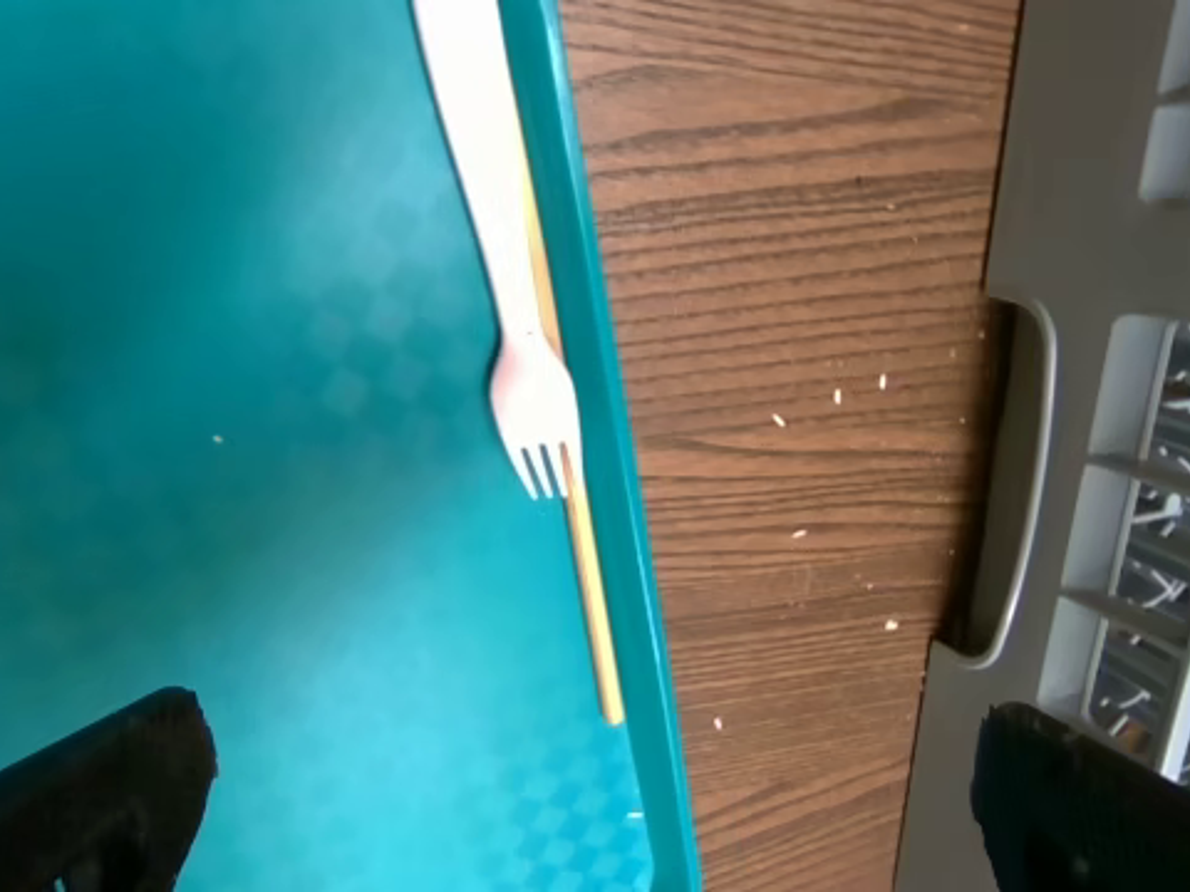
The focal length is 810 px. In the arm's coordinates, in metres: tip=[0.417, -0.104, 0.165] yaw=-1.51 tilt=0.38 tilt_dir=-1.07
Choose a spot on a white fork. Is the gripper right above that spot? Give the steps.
White fork: pixel (529, 434)
Where the gripper would land: (408, 405)
Offset right in the picture ≈ 0.035 m
Offset up in the picture ≈ -0.009 m
Picture right, in the arm's axes = (cos(yaw), sin(yaw)) = (cos(-1.51), sin(-1.51)) = (0.061, -0.998)
Picture up, in the arm's axes = (-sin(yaw), cos(yaw)) = (0.998, 0.061)
Move = offset right * picture right + offset up * picture up = 0.035 * (0.061, -0.998) + (-0.009) * (0.998, 0.061) = (-0.007, -0.035) m
Target = tip + move = (0.417, -0.104) + (-0.007, -0.035) = (0.410, -0.139) m
Length of the move = sqrt((-0.007)^2 + (-0.035)^2) = 0.036 m
Lined up (within 0.02 m)? 0.036 >= 0.02, so no
